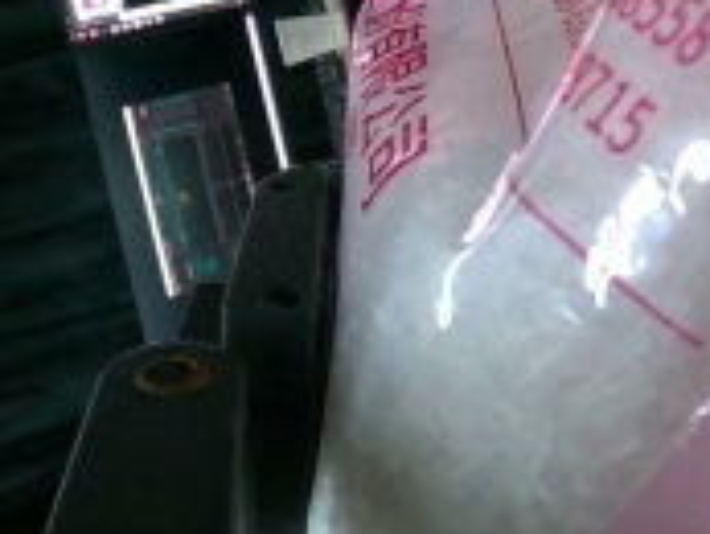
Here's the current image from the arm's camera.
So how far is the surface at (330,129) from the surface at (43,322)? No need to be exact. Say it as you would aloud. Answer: one hundred twelve centimetres
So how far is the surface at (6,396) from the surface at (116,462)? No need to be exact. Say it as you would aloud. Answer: two hundred sixty-eight centimetres
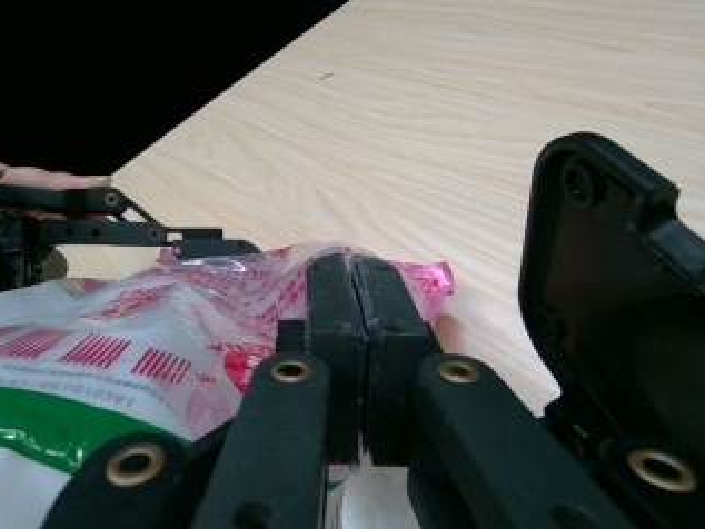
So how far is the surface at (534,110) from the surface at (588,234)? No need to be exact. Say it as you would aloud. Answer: twenty-nine centimetres
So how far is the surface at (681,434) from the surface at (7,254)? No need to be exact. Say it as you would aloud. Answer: twenty centimetres
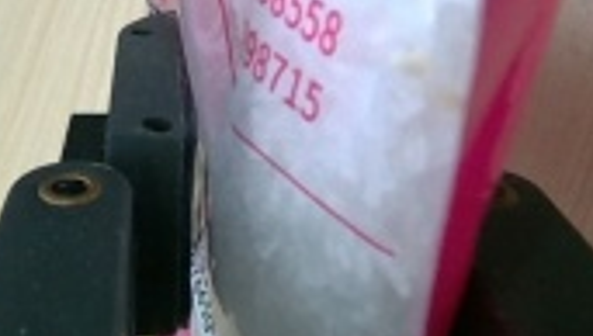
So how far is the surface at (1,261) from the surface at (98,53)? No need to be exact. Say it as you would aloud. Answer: twenty-six centimetres
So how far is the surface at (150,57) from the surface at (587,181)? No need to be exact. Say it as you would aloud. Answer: eleven centimetres
